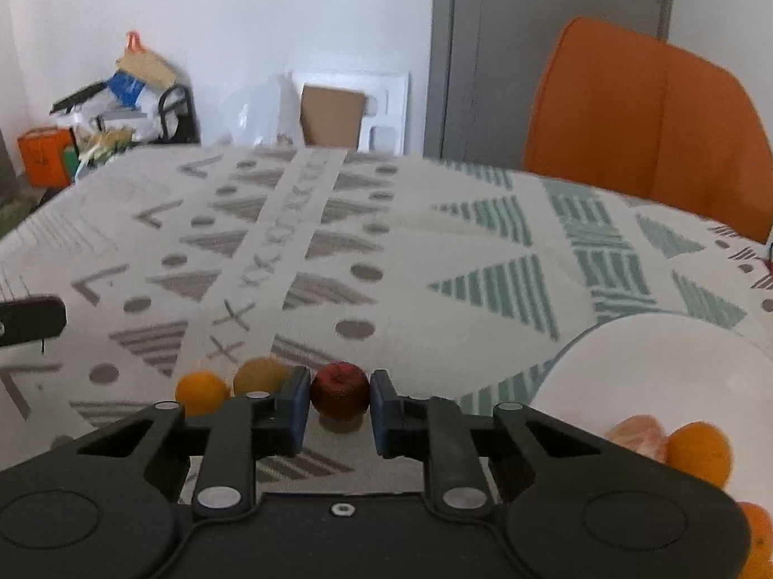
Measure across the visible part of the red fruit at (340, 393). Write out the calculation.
Real size ≈ 1.8 cm
Opposite edges: (340, 362), (340, 421)
Size in pixels = 421 - 362 = 59 px
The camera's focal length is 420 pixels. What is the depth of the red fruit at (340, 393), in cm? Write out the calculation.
Depth = focal length × real size / size in pixels = 420 × 1.8 / 59 = 12.8 cm
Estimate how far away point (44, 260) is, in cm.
26.7
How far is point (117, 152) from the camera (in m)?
1.473
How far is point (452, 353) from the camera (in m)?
0.194
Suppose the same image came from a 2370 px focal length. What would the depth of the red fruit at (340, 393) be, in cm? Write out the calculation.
Depth = focal length × real size / size in pixels = 2370 × 1.8 / 59 = 72.3 cm
